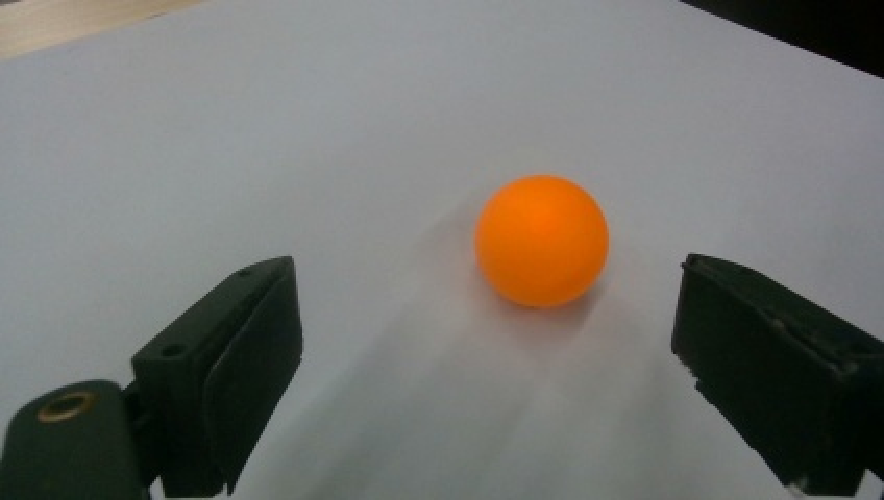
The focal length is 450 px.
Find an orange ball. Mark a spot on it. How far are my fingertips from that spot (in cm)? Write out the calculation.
Where the fingertips would meet: pixel (480, 280), depth ≈ 11.4 cm
Orange ball: pixel (543, 240), depth ≈ 12.1 cm
Forward = object depth − fingertip depth = 12.1 − 11.4 = 0.7 cm
Right of the fingertips ≈ 1.7 cm
Down from the fingertips ≈ -1.0 cm
Distance = √(forward² + right² + down²) = √(0.7² + 1.7² + (-1.0)²) = 2.1 cm
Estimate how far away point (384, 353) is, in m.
0.132
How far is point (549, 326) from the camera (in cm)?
14.3
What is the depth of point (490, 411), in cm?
12.5
